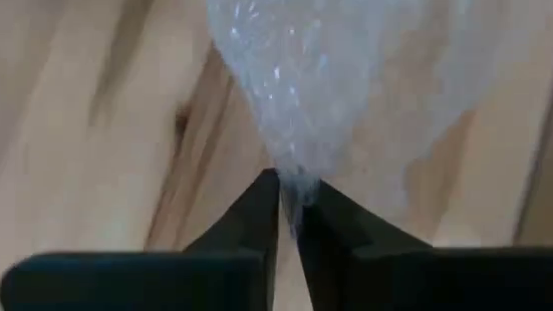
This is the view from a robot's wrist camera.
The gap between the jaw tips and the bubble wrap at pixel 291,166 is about 0.8 centimetres.
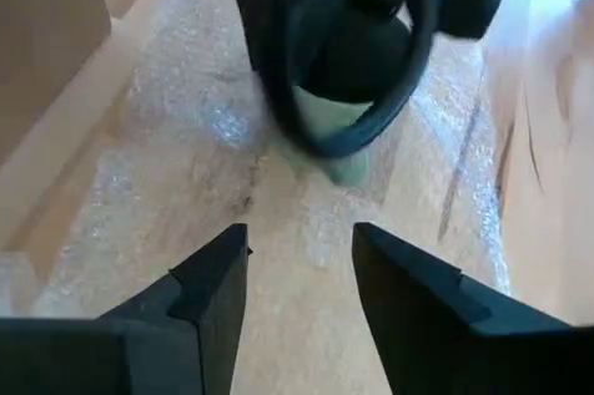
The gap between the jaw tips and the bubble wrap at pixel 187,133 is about 21.7 centimetres.
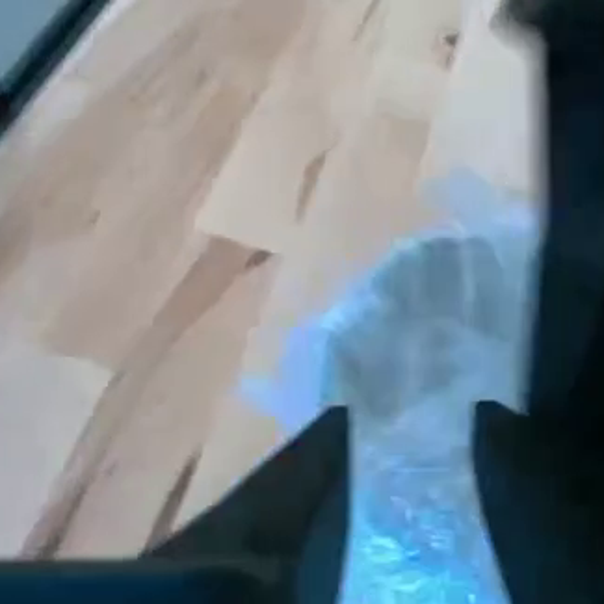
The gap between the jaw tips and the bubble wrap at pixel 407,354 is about 13.9 centimetres.
